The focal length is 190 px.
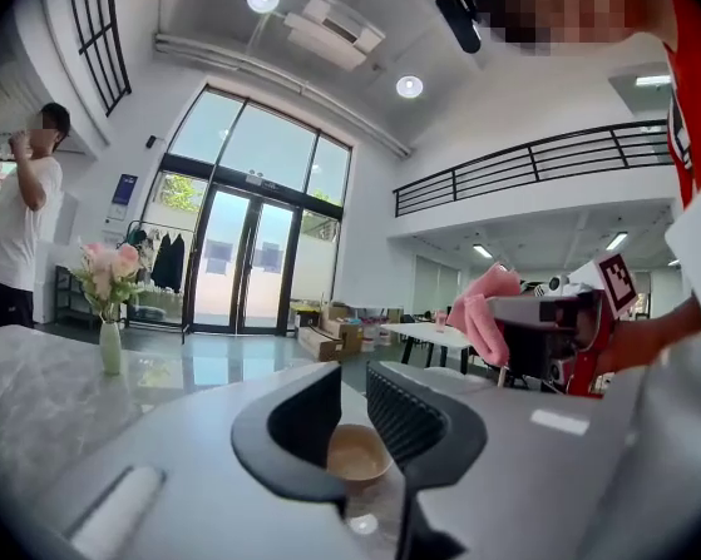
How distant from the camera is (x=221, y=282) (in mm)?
2675

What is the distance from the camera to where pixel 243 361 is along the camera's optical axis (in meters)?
1.957

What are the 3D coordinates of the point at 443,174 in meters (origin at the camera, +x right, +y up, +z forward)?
(1.931, 2.188, 3.349)

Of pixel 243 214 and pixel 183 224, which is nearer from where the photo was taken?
pixel 183 224

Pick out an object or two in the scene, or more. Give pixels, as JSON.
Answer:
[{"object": "bowl", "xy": [360, 456]}]

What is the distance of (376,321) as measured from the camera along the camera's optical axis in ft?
11.246

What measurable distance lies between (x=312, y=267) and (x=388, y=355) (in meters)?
2.081

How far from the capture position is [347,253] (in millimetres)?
3727

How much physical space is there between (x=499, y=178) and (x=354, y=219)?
286.8cm

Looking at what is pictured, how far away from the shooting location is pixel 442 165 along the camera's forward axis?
11.057 feet

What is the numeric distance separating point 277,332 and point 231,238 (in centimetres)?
177.3

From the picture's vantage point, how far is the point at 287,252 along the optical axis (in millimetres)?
3283

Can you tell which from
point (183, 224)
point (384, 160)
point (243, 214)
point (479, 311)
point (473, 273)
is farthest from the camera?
point (473, 273)

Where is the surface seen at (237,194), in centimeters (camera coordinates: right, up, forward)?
(-190.7, 141.0, 274.2)

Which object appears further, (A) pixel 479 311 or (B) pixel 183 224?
(B) pixel 183 224

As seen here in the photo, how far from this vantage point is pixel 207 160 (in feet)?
7.658

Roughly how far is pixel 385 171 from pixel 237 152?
334.6 centimetres

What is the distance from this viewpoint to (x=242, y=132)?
262.5 centimetres
